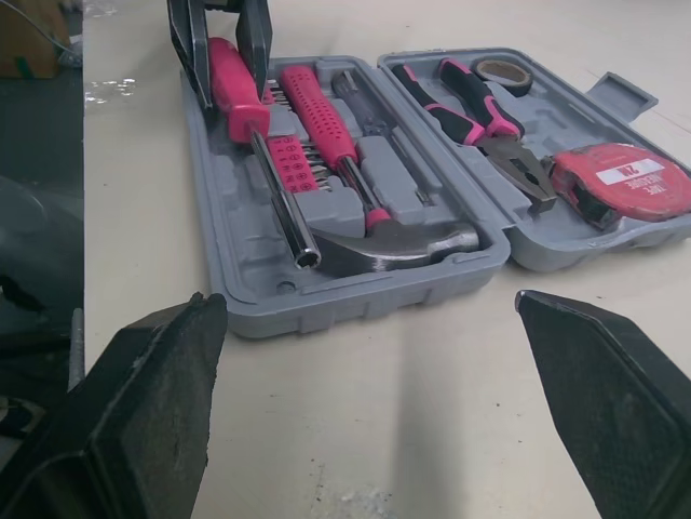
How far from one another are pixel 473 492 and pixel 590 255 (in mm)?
114

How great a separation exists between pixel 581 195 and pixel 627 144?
0.050 meters

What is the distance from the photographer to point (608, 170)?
21.2 cm

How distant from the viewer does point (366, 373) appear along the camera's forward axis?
15.4 cm

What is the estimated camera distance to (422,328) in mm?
169

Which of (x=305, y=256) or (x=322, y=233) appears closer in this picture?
(x=305, y=256)

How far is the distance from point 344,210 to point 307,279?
3.5 centimetres

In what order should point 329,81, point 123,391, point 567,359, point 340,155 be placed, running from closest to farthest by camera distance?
point 123,391 < point 567,359 < point 340,155 < point 329,81

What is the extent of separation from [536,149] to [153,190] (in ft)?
0.690

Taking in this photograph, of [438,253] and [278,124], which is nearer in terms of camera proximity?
[438,253]

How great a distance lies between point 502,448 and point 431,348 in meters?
0.042

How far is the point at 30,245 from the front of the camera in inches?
14.26

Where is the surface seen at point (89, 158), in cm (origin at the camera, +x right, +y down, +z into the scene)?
(-13.6, -5.4, 22.1)

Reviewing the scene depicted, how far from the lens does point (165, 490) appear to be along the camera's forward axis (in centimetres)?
6.2

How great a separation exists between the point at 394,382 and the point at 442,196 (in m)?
0.092

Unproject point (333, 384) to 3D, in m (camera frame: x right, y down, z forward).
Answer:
(-0.005, 0.044, 0.150)

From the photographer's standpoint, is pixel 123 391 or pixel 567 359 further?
pixel 567 359

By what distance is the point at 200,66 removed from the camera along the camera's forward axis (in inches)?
8.30

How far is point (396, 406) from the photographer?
0.481 feet

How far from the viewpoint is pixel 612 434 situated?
0.066m

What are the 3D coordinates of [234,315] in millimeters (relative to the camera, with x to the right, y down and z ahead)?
(-38, 18, 142)

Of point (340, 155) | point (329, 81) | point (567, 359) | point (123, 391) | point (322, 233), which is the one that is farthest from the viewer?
point (329, 81)

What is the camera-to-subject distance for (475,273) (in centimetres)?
16.3
